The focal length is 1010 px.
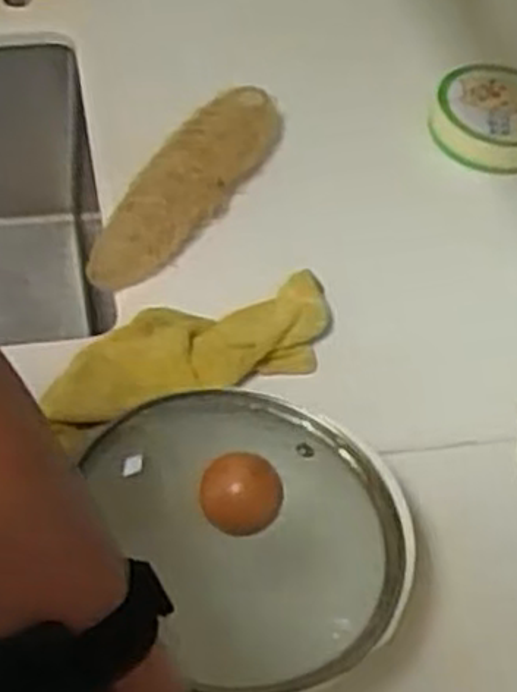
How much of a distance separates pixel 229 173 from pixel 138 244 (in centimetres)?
9.3

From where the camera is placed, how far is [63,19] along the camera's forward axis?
0.883 meters

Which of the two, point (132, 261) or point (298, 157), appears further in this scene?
point (298, 157)

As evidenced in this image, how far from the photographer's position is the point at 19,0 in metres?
0.889

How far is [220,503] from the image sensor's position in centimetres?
45.9

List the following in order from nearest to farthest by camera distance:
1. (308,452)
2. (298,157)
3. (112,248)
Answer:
(308,452) < (112,248) < (298,157)

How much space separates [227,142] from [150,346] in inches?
7.07

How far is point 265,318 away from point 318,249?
11.60 inches

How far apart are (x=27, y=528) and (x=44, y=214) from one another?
2.425 feet

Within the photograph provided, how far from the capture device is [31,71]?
2.936 ft

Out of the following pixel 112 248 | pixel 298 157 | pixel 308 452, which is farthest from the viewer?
pixel 298 157

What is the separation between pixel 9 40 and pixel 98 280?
309 millimetres

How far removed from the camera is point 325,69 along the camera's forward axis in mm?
993

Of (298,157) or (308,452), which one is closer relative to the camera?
(308,452)

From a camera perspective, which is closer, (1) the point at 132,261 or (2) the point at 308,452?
(2) the point at 308,452

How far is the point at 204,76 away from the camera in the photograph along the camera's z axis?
936 mm

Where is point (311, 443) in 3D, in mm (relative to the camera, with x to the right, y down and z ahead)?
(27, 51, 527)

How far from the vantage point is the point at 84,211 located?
1.010 meters

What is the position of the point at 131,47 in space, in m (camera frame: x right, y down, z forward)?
(-0.113, -0.260, 0.902)

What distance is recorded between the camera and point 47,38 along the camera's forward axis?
0.878 m

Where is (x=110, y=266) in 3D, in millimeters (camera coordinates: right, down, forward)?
(-99, -53, 675)

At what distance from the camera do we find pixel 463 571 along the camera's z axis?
58.5 centimetres

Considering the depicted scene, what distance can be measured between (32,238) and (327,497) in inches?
23.95
